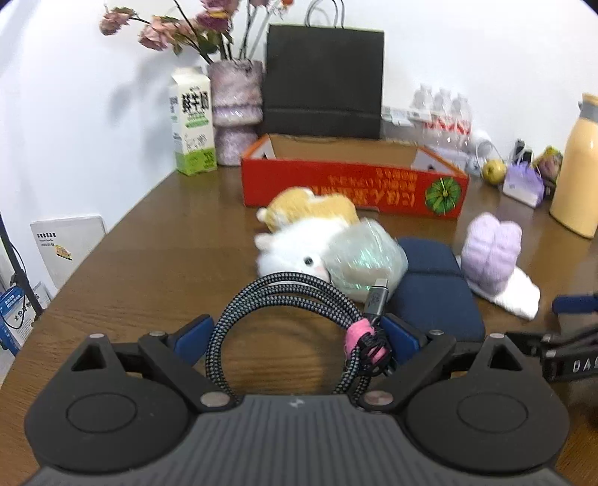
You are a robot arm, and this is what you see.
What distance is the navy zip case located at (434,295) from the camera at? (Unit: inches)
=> I'd say 7.3 in.
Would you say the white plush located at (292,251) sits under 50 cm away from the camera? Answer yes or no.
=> yes
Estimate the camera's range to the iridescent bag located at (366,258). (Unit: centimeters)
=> Close to 18.5 cm.
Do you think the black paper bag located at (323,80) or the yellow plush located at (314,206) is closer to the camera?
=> That would be the yellow plush.
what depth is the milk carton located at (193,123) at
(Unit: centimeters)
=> I'd estimate 49.5 cm.
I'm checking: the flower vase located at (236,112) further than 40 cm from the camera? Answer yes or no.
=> yes
